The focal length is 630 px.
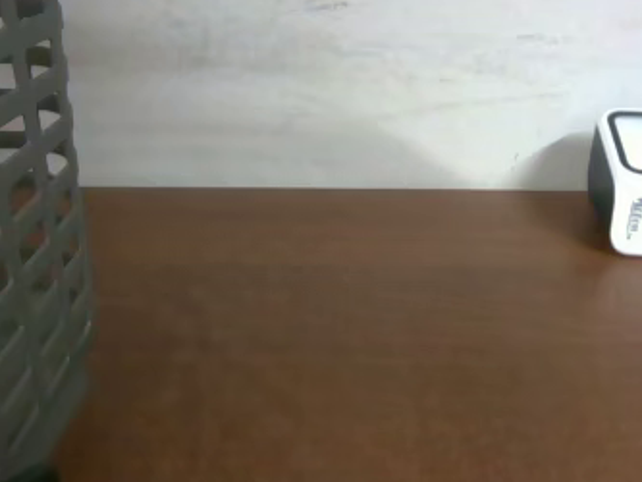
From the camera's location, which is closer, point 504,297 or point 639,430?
point 639,430

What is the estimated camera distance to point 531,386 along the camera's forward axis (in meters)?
0.363

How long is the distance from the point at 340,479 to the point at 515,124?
0.411 m

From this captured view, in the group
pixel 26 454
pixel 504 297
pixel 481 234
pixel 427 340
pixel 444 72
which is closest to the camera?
pixel 26 454

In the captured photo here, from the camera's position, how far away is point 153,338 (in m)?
0.422

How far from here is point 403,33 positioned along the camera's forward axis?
568mm

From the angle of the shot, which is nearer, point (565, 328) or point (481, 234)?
point (565, 328)

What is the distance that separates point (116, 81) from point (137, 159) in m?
0.077

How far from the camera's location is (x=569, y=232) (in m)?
0.539

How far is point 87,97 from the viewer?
0.623 meters

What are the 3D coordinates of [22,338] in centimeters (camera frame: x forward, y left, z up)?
(27.6, 12.6, -4.2)

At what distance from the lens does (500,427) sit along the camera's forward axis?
0.336 m

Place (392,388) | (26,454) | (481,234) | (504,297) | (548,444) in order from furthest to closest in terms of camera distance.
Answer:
(481,234) > (504,297) > (392,388) > (548,444) > (26,454)

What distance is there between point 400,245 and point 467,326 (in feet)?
0.409

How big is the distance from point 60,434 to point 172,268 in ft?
0.599

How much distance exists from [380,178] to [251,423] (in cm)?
34.6

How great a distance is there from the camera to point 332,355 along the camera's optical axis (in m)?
0.399

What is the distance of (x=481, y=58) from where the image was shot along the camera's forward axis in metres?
0.571

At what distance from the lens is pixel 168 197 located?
2.066 ft

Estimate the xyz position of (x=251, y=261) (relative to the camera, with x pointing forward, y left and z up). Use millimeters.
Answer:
(512, 54, -17)

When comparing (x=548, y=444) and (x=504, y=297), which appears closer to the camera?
(x=548, y=444)

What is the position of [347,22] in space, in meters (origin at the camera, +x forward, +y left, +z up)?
(0.568, -0.026, 0.195)

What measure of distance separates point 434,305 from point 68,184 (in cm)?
25.3
